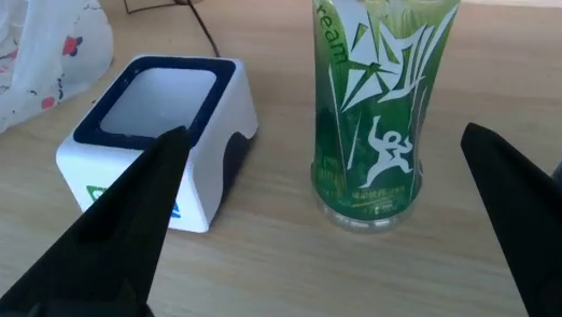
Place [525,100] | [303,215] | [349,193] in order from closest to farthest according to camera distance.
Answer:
[349,193], [303,215], [525,100]

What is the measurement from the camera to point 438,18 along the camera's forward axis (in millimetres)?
141

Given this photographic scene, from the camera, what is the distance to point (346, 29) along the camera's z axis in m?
0.144

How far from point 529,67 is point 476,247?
0.748 feet

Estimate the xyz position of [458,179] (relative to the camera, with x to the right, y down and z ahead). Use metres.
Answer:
(0.130, 0.015, 0.250)

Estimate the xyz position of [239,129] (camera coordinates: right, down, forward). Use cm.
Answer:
(-2.9, -2.0, 25.4)

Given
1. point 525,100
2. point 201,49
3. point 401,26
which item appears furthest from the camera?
point 201,49

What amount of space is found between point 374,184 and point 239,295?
0.337 ft

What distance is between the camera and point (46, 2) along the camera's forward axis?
1.152 feet

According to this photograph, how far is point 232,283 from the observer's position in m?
0.218

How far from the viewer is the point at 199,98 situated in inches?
9.10

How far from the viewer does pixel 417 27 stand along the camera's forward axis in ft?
0.461

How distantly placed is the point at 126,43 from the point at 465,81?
41.9 centimetres

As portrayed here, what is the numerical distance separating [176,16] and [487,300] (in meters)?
0.511

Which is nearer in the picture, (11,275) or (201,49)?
(11,275)

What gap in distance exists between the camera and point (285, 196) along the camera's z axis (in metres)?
0.259

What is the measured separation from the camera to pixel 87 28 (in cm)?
39.7

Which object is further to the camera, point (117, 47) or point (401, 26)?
point (117, 47)

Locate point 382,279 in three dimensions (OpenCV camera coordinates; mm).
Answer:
(60, 72, 206)

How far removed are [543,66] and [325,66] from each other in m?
0.298

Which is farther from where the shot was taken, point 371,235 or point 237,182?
point 237,182

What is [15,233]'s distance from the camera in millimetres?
265

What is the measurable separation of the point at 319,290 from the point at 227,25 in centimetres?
38.8
